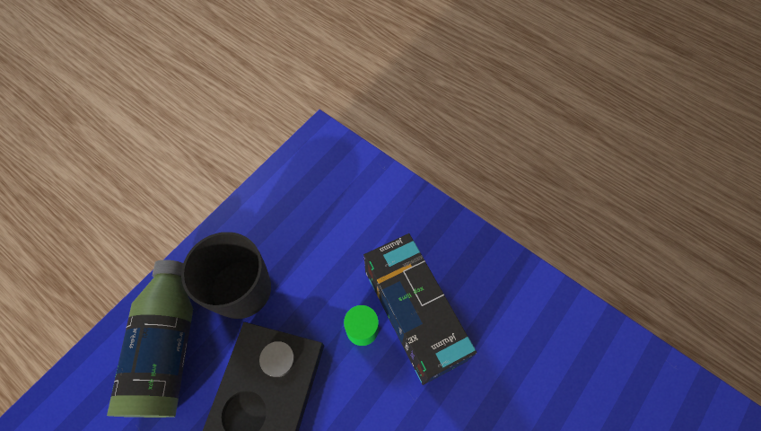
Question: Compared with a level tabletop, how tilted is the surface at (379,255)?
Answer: 0°

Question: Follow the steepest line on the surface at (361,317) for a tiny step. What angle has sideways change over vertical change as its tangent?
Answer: 90°

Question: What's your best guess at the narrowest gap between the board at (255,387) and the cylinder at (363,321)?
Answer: 24 millimetres

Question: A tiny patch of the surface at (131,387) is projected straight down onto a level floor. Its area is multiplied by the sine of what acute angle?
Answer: 88°

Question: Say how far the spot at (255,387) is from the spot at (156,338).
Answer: 97 millimetres

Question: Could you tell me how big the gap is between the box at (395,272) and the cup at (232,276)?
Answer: 93 millimetres

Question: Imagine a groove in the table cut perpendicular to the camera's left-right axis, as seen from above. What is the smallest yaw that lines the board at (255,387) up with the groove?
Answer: 15°

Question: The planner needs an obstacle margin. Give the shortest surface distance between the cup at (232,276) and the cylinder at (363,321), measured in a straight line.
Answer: 81 millimetres

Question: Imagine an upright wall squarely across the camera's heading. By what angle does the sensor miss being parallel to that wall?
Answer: 65°

